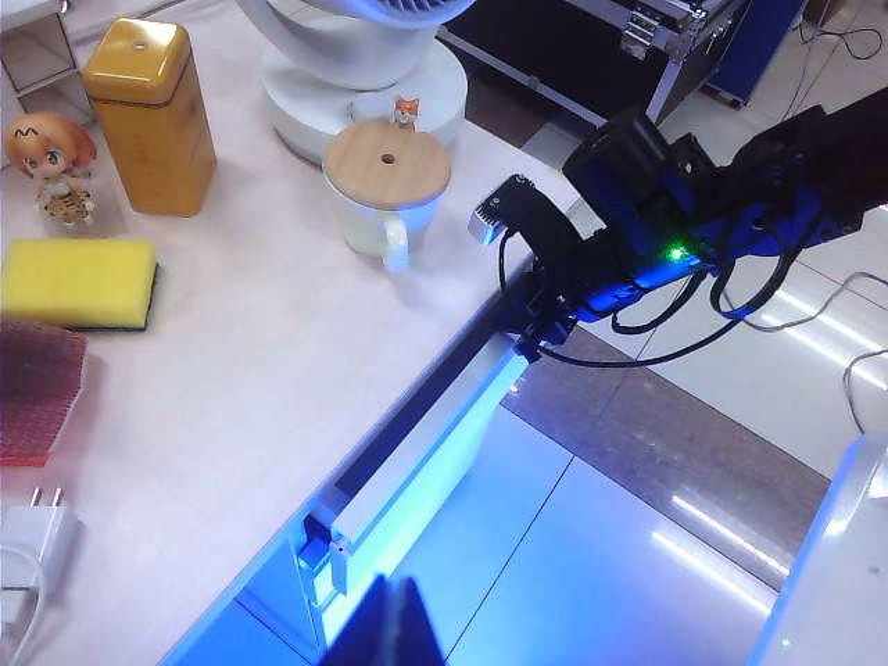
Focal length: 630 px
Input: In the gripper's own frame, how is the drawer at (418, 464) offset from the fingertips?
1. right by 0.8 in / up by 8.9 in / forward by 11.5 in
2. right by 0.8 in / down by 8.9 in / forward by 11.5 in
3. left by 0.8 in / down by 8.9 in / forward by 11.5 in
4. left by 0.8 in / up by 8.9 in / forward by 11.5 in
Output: 3. left by 0.8 in / down by 8.9 in / forward by 11.5 in
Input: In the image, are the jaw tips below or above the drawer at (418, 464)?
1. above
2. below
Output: 2. below
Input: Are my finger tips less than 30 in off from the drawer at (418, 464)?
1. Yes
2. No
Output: 1. Yes
